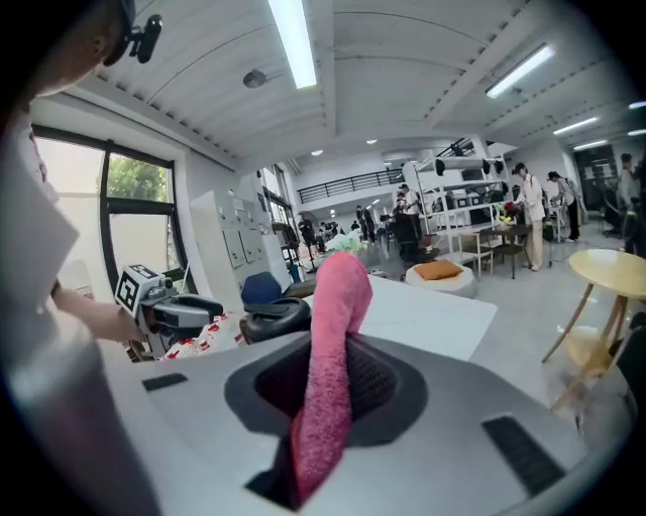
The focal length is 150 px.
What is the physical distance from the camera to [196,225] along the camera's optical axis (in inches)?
56.21

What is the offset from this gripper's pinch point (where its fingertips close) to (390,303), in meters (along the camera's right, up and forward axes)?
(0.240, -0.133, 0.436)

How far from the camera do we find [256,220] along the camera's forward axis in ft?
7.289

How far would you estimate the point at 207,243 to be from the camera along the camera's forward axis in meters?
1.453

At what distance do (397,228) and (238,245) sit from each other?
2360 millimetres

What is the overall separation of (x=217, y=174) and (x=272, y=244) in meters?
1.498

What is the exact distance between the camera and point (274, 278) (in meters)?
1.663

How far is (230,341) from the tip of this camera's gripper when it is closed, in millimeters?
1653

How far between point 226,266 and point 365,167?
5190mm

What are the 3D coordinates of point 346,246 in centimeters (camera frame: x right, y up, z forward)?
(8.2, 4.1, 70.2)

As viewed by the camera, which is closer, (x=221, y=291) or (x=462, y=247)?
(x=221, y=291)

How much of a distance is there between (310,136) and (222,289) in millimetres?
2754

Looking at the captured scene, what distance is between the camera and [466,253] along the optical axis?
6.214ft

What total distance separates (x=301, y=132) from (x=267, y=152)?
0.710 meters

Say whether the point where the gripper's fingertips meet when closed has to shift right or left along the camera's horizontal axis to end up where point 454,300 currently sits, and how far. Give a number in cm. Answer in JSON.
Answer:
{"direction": "right", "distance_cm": 43.7}

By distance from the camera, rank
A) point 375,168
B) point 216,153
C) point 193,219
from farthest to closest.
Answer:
point 375,168
point 216,153
point 193,219

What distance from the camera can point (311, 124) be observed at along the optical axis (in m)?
2.050

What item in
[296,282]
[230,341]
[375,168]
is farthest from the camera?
[375,168]

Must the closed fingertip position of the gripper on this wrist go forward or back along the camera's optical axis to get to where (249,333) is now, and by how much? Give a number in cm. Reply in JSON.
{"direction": "forward", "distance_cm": 6.8}

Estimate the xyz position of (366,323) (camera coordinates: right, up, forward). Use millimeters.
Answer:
(123, -222, 465)

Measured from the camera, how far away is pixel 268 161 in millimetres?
2447

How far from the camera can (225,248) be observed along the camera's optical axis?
1453 mm

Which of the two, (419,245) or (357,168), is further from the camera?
(357,168)

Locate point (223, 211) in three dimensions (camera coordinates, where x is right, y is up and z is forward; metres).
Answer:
(-1.202, 0.503, 1.499)

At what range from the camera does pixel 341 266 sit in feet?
0.377

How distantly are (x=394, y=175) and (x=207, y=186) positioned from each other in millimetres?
5469
